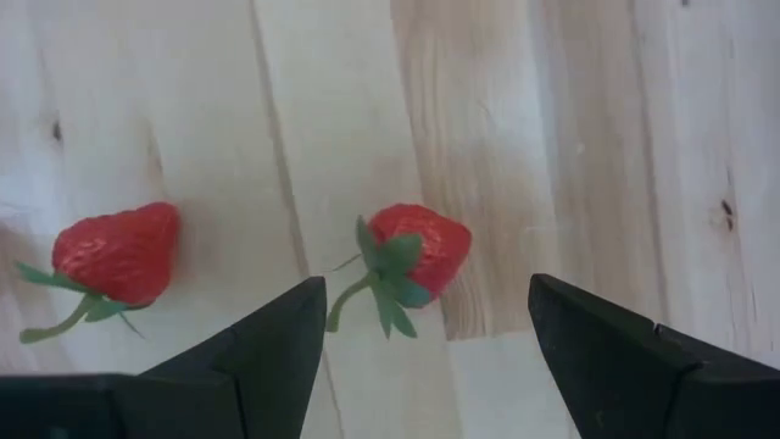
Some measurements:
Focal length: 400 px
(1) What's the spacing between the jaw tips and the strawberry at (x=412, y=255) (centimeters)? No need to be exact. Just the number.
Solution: 1
